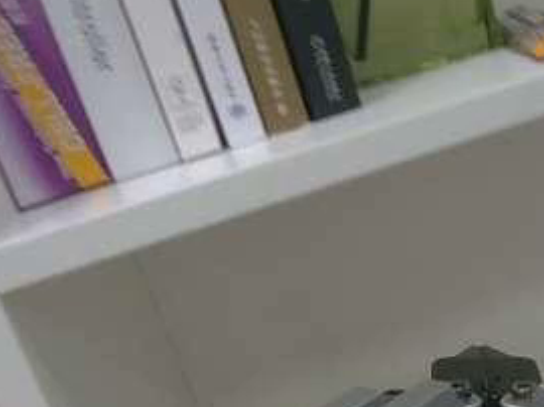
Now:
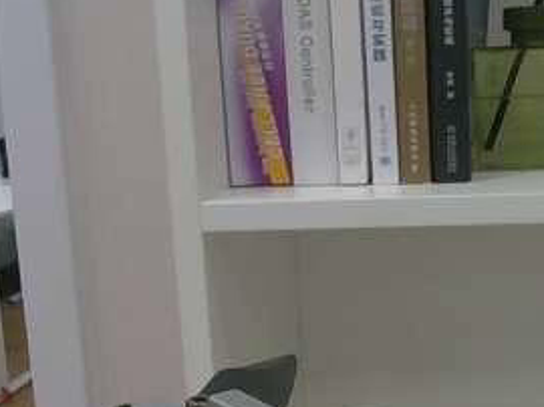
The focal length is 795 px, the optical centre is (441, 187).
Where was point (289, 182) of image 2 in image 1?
[107, 179]
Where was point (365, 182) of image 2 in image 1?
[219, 148]
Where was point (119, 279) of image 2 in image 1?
out of view
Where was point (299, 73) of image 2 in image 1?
[70, 18]
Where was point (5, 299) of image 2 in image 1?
out of view
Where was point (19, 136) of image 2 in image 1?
out of view
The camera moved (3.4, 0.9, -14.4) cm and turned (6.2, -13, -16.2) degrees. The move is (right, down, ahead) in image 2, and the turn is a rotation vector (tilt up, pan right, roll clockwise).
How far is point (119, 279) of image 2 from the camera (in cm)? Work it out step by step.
Match in image 1: out of view, so can't triangulate
Estimated depth ≈ 74.5 cm
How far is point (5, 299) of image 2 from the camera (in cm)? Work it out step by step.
Match in image 1: out of view, so can't triangulate
Estimated depth ≈ 412.0 cm
